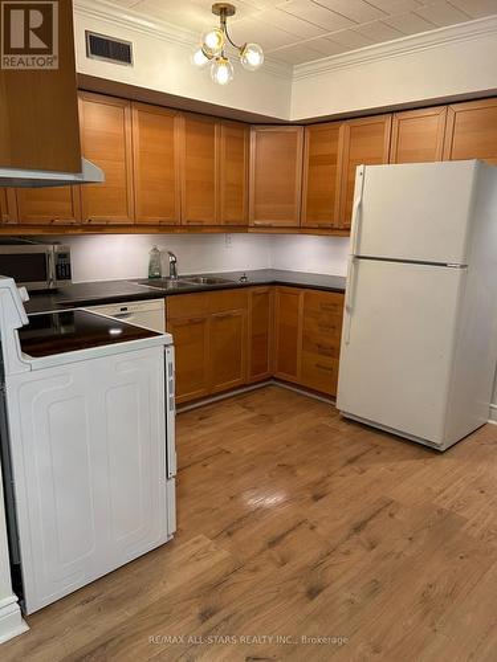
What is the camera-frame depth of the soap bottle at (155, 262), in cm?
391.4
